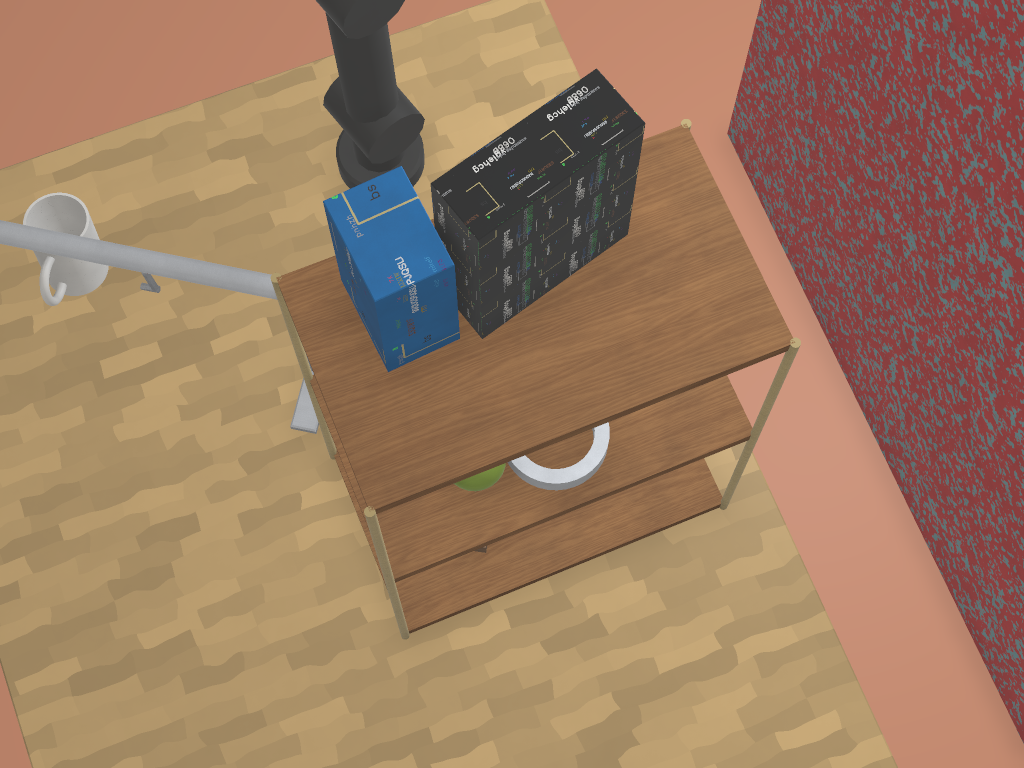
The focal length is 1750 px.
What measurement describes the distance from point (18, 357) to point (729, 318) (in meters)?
0.933

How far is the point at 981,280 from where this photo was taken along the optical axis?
210.5cm

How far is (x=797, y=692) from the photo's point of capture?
190.7 centimetres

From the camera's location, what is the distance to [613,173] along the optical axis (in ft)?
4.462

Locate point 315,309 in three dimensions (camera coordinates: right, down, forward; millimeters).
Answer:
(-167, -63, 1488)

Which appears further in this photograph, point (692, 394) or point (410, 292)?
point (692, 394)

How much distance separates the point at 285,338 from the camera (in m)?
2.041

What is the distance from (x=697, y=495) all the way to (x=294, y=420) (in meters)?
0.464

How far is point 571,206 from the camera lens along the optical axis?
1357mm

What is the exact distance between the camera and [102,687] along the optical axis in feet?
6.258

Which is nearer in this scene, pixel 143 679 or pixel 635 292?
pixel 635 292

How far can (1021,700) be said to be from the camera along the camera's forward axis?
250.0 centimetres

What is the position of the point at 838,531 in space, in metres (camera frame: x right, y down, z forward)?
(0.496, 0.224, 2.662)

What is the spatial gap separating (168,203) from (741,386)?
3.364ft

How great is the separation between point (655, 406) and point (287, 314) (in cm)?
38.8

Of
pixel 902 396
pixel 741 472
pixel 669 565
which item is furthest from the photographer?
pixel 902 396

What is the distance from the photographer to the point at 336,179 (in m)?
2.108
